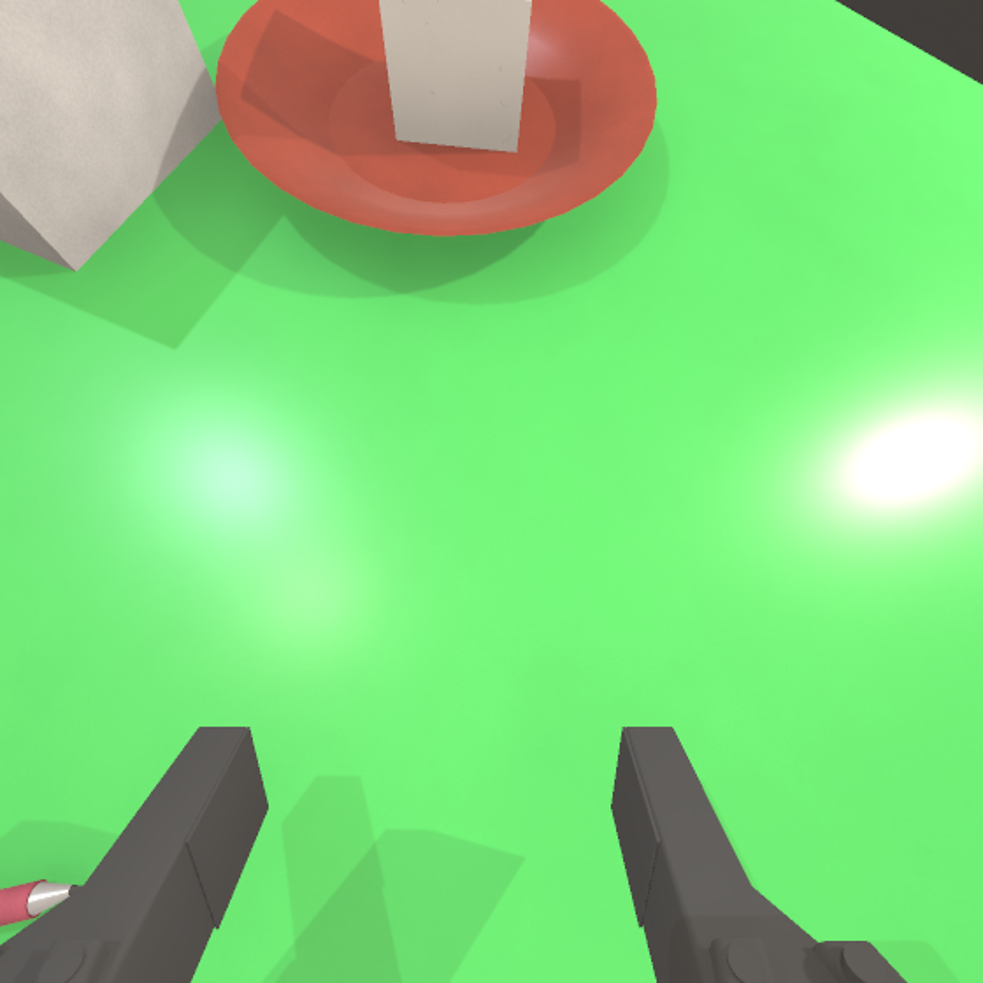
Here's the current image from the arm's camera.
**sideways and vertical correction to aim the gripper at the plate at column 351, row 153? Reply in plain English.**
Jog 4 cm left and 14 cm up.

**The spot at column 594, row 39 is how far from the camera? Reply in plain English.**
Roughly 21 cm.

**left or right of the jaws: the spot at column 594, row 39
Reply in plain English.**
I'd say right.

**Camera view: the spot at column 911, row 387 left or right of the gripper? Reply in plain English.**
Hmm, right.

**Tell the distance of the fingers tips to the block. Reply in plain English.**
Something like 22 cm.

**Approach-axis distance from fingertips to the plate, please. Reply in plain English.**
Around 16 cm to go.

